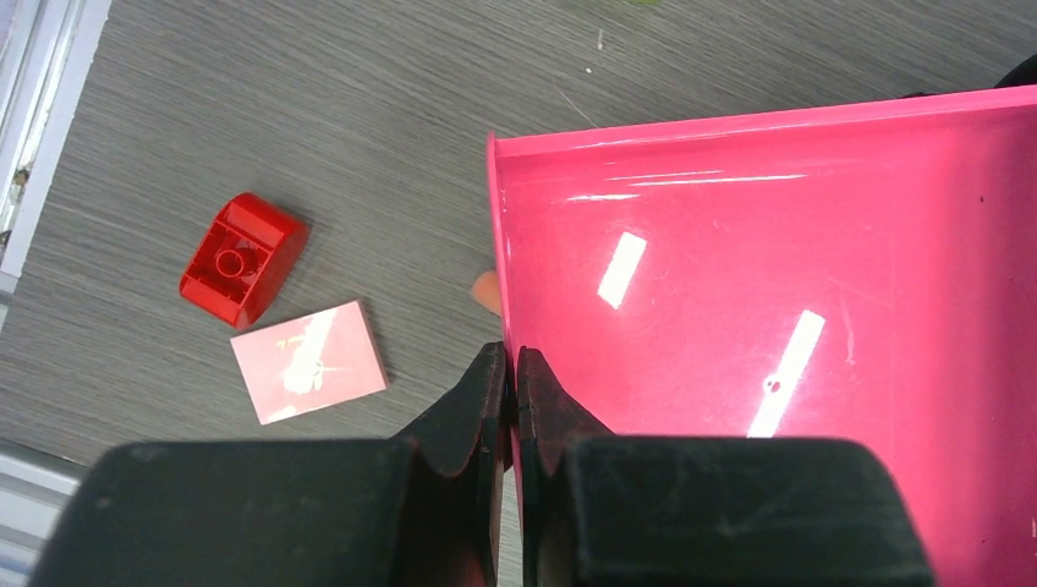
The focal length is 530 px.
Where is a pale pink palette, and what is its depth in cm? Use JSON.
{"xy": [307, 360], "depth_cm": 28.8}
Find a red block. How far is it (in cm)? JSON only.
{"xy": [250, 250], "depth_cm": 25.9}
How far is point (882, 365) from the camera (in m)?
0.175
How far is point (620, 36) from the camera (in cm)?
28.7
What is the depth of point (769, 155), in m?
0.162
